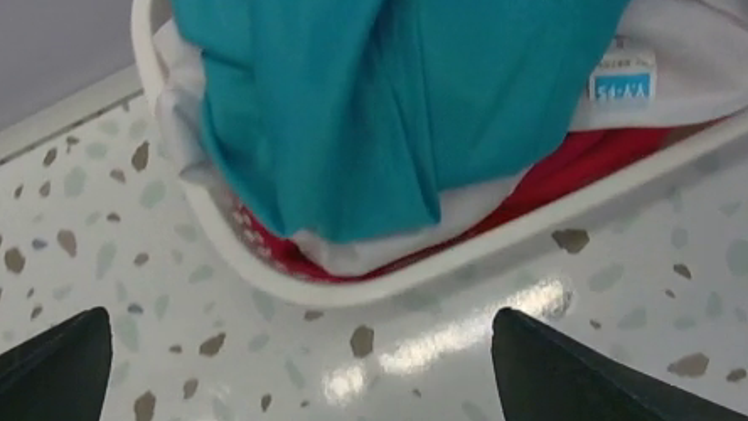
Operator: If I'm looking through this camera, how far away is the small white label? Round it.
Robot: Approximately 26 centimeters
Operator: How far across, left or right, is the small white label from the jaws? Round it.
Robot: Right: 13 centimeters
